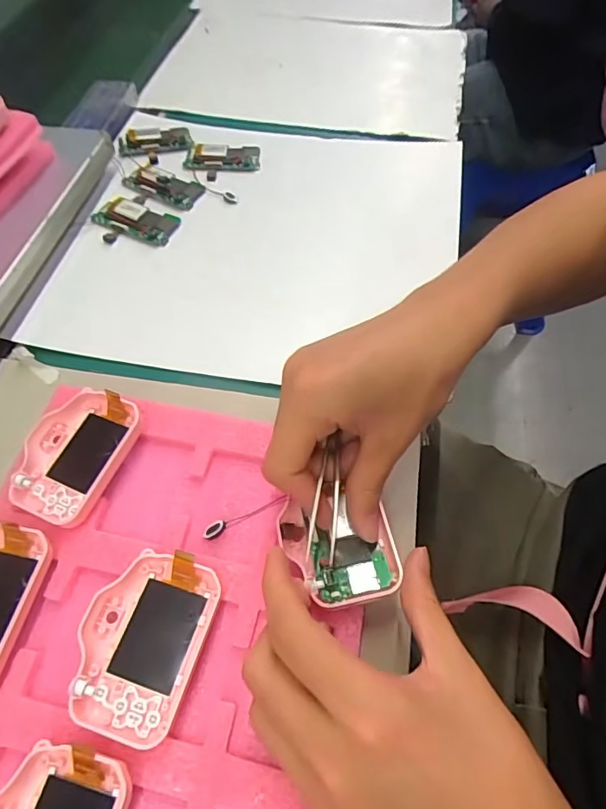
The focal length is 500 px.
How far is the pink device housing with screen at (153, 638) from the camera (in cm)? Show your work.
Edge pixels: (179, 552), (107, 738)
Real span: about 10.3 cm
Span in pixels = sqrt((179 - 107)^2 + (738 - 552)^2) = 199 px
Depth = focal length * real span / span in pixels = 500 * 10.3 / 199 = 25.9 cm
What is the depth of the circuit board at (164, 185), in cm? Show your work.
Edge pixels: (124, 178), (195, 203)
Real span: about 7.0 cm
Span in pixels = sqrt((195 - 124)^2 + (203 - 178)^2) = 75 px
Depth = focal length * real span / span in pixels = 500 * 7.0 / 75 = 46.7 cm
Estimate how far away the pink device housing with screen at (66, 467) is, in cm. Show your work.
Edge pixels: (114, 392), (35, 517)
Real span: about 9.2 cm
Span in pixels = sqrt((114 - 35)^2 + (517 - 392)^2) = 148 px
Depth = focal length * real span / span in pixels = 500 * 9.2 / 148 = 31.1 cm
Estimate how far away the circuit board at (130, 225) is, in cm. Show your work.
Edge pixels: (93, 213), (171, 237)
Real span: about 7.2 cm
Span in pixels = sqrt((171 - 93)^2 + (237 - 213)^2) = 82 px
Depth = focal length * real span / span in pixels = 500 * 7.2 / 82 = 43.9 cm
